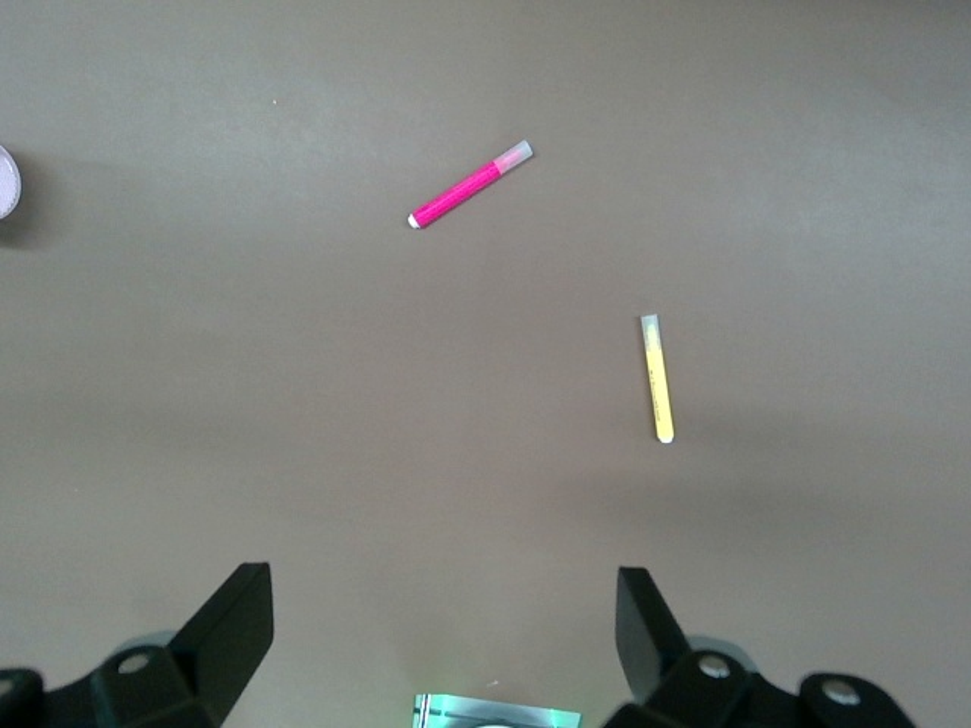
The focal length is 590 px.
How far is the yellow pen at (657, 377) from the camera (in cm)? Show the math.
Actual span ≈ 13.4 cm
Edge pixels: (648, 315), (667, 443)
Apparent span = sqrt((667 - 648)^2 + (443 - 315)^2) = 129 px
Depth = focal length * actual span / apparent span = 590 * 13.4 / 129 = 61.3 cm
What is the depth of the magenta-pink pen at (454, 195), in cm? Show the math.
Actual span ≈ 13.4 cm
Edge pixels: (410, 225), (529, 147)
Apparent span = sqrt((529 - 410)^2 + (225 - 147)^2) = 142 px
Depth = focal length * actual span / apparent span = 590 * 13.4 / 142 = 55.7 cm
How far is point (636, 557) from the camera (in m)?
0.633
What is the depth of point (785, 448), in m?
0.605
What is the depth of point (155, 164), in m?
0.566
